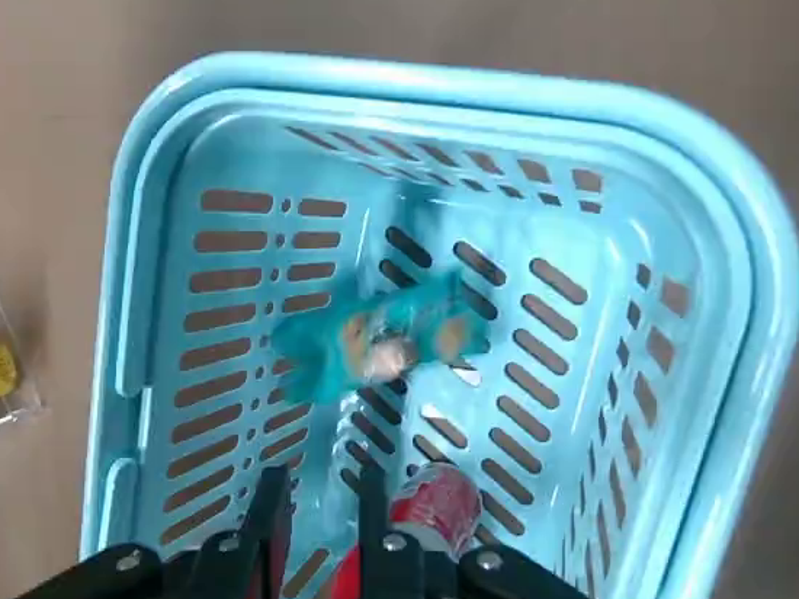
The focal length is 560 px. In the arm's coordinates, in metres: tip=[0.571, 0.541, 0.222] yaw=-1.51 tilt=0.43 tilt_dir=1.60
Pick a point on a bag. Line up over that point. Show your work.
Bag: at (384, 339)
Where the gripper would land: (487, 354)
Offset right in the picture: about -0.053 m
Offset up in the picture: about 0.011 m
Picture right, in the arm's axes = (cos(yaw), sin(yaw)) = (cos(-1.51), sin(-1.51)) = (0.061, -0.998)
Picture up, in the arm's axes = (-sin(yaw), cos(yaw)) = (0.998, 0.061)
Move = offset right * picture right + offset up * picture up = -0.053 * (0.061, -0.998) + 0.011 * (0.998, 0.061) = (0.008, 0.054) m
Target = tip + move = (0.571, 0.541) + (0.008, 0.054) = (0.579, 0.595) m
Length of the move = sqrt(0.008^2 + 0.054^2) = 0.055 m
Lined up to begin with (within 0.02 m)? 0.055 >= 0.02, so no
